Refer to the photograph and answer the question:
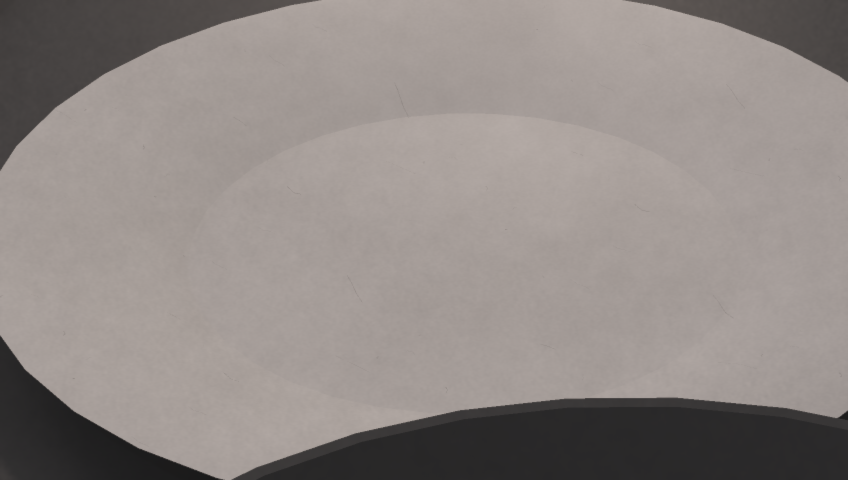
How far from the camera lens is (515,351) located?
627 millimetres

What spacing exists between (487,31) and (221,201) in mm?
96

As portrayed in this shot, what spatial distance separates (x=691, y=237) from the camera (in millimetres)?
665

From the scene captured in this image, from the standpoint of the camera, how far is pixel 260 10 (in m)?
0.77

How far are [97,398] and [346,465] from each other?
87 millimetres

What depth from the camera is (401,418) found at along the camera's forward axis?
1.978 feet

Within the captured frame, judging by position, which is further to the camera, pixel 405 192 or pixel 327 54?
pixel 327 54

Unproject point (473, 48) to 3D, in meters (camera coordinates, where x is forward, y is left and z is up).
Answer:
(0.731, -0.013, 0.049)

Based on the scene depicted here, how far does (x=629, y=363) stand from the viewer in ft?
2.04

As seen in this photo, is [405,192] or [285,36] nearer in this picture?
[405,192]

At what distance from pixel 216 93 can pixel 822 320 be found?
0.17m

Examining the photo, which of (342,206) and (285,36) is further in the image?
(285,36)

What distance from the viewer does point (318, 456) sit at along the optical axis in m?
0.53

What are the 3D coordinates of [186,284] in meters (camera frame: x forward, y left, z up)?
(0.651, 0.055, -0.010)

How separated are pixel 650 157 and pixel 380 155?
0.07 meters

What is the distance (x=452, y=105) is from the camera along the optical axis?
0.72m

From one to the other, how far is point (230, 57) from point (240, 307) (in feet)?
0.34

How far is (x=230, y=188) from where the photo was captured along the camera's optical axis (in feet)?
2.26

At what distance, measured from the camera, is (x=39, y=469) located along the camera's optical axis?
600 millimetres

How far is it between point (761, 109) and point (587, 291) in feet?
0.27

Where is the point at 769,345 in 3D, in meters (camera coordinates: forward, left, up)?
(0.616, -0.075, -0.023)
